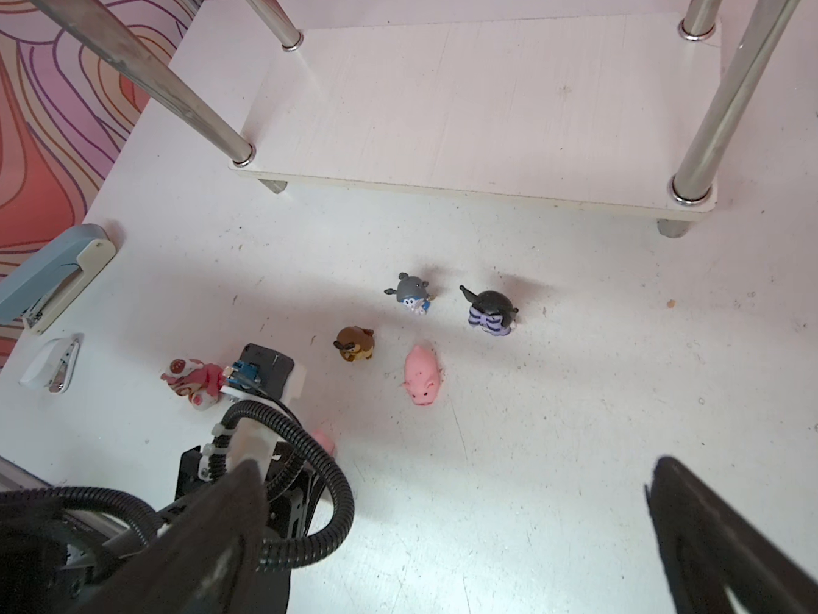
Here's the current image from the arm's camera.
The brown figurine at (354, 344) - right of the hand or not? no
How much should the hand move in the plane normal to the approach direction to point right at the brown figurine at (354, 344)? 9.7 centimeters to the left; 16.3 centimeters down
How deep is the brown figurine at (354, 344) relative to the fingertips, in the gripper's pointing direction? 24.8 centimeters
